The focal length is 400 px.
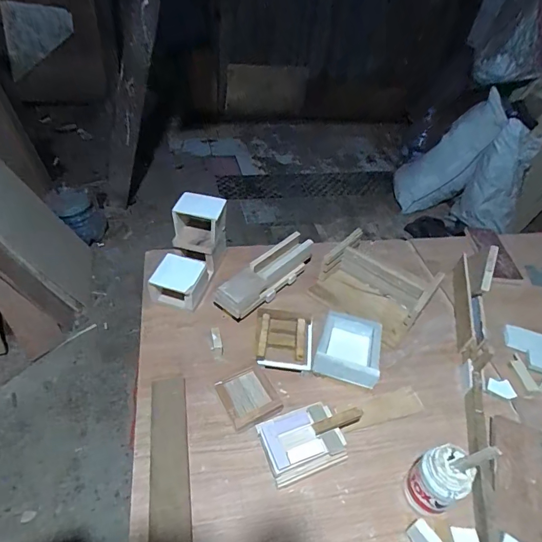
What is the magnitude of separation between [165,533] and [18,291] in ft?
3.931

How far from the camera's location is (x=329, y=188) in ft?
8.668

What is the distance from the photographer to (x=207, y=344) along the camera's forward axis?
855mm

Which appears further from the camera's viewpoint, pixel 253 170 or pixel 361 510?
pixel 253 170

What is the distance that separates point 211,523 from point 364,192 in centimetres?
244.3

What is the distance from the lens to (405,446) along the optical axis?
76.5cm

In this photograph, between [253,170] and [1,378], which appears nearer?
[1,378]

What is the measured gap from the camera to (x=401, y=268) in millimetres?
1201

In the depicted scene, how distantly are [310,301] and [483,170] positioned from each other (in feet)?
6.130

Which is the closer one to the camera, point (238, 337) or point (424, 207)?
point (238, 337)

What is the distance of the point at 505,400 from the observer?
845mm

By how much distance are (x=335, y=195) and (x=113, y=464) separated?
6.481 ft

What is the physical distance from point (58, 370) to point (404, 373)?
1.282 m

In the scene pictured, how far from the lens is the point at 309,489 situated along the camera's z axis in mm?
691

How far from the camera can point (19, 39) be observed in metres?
1.851

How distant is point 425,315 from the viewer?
105.3 centimetres

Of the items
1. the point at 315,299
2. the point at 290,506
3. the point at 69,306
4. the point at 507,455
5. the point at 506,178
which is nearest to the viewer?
the point at 290,506

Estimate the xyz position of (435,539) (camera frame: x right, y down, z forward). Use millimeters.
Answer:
(259, 423, 627)

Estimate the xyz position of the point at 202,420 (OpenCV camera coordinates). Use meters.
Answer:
(-0.129, 0.283, 0.751)

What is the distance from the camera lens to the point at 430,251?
1.230 meters

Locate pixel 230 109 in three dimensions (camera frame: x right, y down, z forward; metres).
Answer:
(-0.277, -1.094, 2.702)

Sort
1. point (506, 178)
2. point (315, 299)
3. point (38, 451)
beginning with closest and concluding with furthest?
point (315, 299)
point (38, 451)
point (506, 178)

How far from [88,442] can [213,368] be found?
85.8 cm
